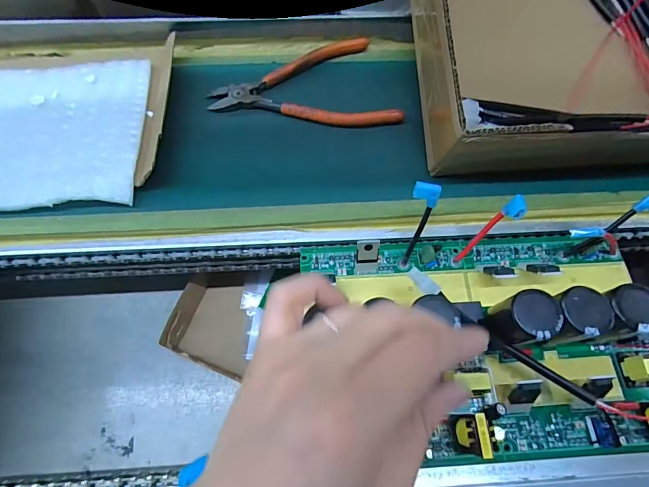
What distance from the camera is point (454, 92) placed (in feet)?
0.81

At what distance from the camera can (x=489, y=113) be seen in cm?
30.3

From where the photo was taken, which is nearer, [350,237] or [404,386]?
[404,386]

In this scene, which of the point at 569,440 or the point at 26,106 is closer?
the point at 569,440

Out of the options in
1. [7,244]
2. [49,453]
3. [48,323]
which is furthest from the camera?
[48,323]

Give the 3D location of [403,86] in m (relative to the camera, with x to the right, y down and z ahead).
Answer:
(0.069, -0.136, 0.337)

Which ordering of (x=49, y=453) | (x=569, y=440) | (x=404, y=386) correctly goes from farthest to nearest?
(x=49, y=453)
(x=569, y=440)
(x=404, y=386)

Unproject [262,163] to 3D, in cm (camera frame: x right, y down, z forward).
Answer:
(-5.1, -6.7, 32.4)

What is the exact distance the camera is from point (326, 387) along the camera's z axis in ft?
0.42

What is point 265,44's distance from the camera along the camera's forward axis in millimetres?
359

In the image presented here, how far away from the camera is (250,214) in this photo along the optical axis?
28.8cm

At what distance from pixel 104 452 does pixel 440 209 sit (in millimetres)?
343

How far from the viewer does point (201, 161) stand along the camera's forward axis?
1.030ft

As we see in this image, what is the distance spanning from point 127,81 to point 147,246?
14.3 centimetres

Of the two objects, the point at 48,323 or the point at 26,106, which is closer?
the point at 26,106

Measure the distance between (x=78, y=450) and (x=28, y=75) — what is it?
320 mm

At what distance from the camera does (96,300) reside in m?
0.38

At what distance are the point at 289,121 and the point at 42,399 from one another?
33.1 cm

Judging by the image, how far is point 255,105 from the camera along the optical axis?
1.079 ft

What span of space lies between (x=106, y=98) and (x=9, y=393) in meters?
0.28

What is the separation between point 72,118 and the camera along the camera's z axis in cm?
30.0

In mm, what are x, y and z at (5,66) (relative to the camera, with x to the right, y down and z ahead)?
(-281, -156, 342)

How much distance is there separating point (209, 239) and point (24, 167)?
0.460ft
